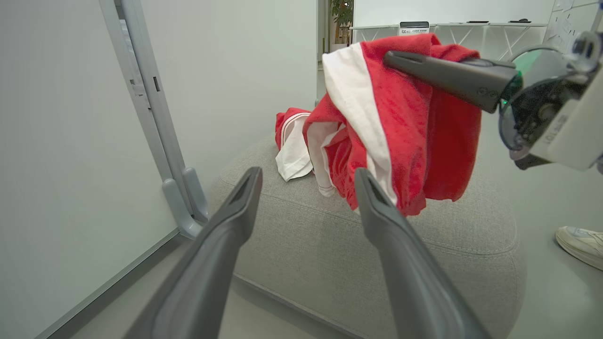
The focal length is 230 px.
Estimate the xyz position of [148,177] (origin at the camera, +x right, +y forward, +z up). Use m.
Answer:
(-0.396, 0.587, -0.038)

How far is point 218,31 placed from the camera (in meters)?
0.699

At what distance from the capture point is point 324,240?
0.347m

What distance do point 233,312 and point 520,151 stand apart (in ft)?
2.010

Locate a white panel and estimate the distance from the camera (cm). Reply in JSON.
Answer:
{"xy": [71, 141], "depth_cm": 43.2}

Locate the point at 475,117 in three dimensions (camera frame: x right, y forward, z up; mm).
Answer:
(121, 159, 31)

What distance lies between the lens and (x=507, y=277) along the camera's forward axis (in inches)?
10.68

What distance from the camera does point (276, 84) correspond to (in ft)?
3.349

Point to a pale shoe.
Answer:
[581, 245]

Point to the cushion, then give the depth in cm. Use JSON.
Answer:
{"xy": [330, 245], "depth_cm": 34.3}

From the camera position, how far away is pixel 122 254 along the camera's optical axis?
555 millimetres

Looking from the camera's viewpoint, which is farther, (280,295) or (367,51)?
(280,295)

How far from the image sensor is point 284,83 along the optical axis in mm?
1075

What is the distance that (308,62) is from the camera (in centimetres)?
124.3

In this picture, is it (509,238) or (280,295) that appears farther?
(280,295)

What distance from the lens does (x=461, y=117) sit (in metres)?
0.162

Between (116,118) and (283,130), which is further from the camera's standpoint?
(116,118)

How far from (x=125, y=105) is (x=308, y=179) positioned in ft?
1.495

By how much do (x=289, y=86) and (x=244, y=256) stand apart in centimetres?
87.3

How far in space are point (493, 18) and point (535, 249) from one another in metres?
3.307
